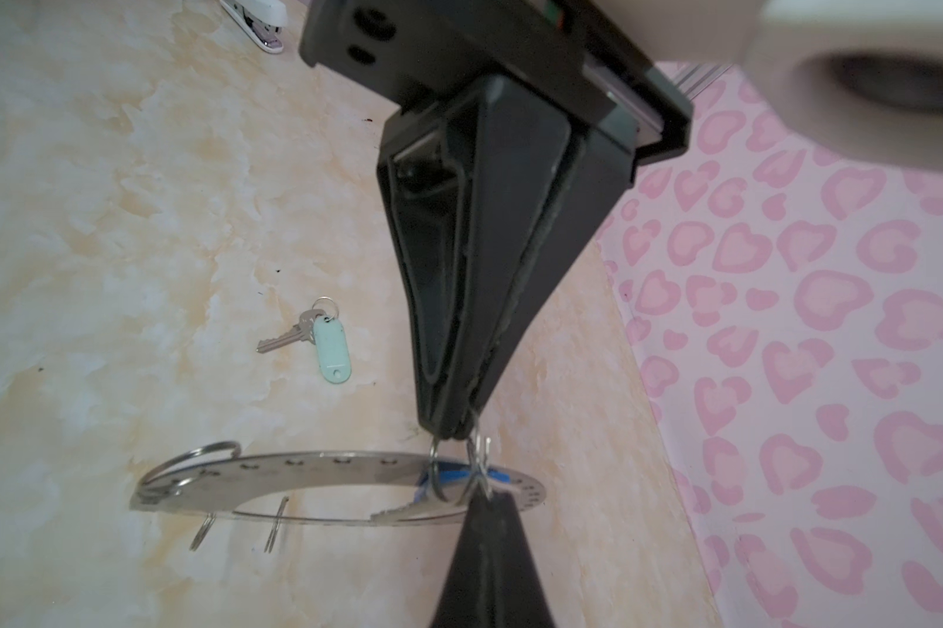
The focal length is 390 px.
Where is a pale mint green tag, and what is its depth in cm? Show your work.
Position in the image: (334, 360)
Opposite edges: (325, 316), (338, 382)
Size in pixels = sqrt((338 - 325)^2 + (382 - 316)^2) = 67 px
True size ≈ 4.8 cm
Depth = focal length * true size / size in pixels = 390 * 4.8 / 67 = 27.9 cm
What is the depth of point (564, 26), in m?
0.086
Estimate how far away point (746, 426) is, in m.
0.504
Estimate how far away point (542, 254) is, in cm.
9.4
